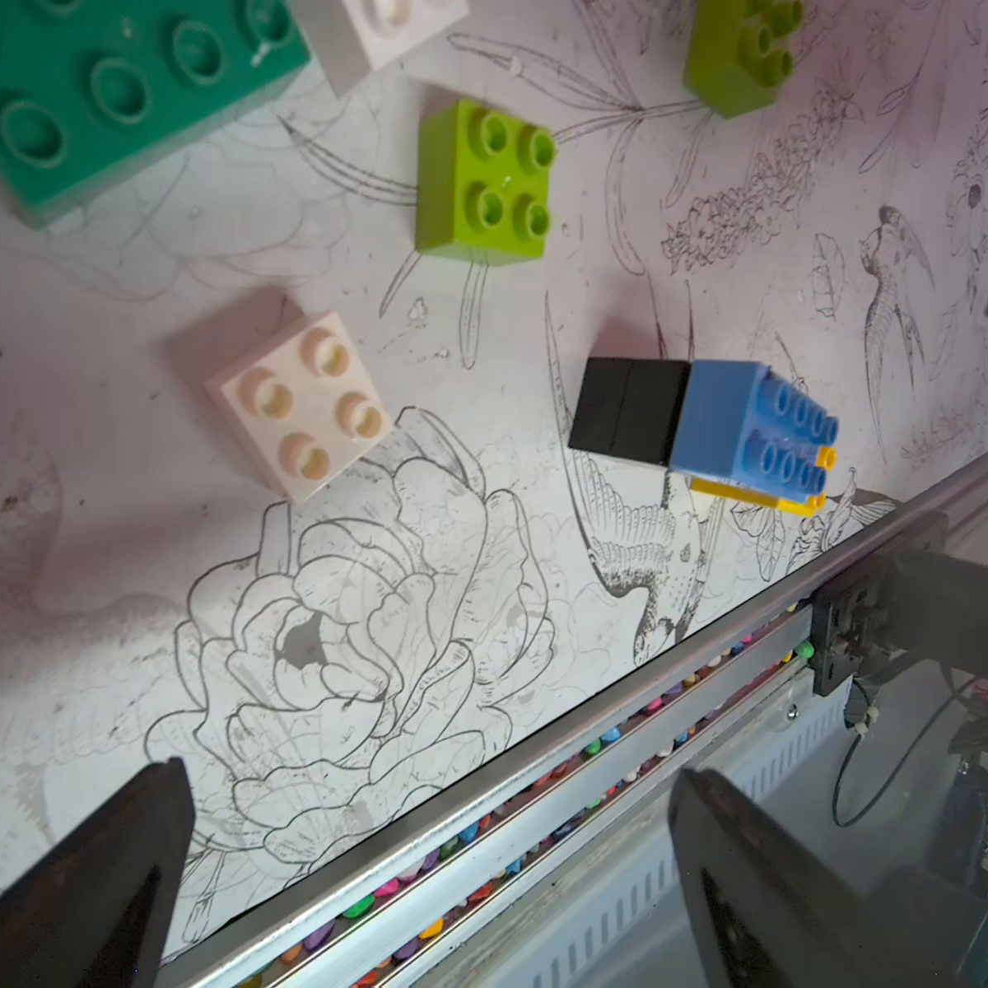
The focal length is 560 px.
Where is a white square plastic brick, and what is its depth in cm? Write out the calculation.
Position in the image: (294, 396)
Edge pixels: (247, 445), (365, 367)
Size in pixels = √((365 − 247)² + (445 − 367)²) = 141 px
Physical size ≈ 3.2 cm
Depth = focal length × physical size ÷ size in pixels = 560 × 3.2 ÷ 141 = 12.7 cm
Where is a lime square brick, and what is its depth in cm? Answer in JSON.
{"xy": [487, 156], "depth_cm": 13.8}
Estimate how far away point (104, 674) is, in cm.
13.2
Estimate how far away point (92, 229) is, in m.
0.116
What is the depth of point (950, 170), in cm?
34.0
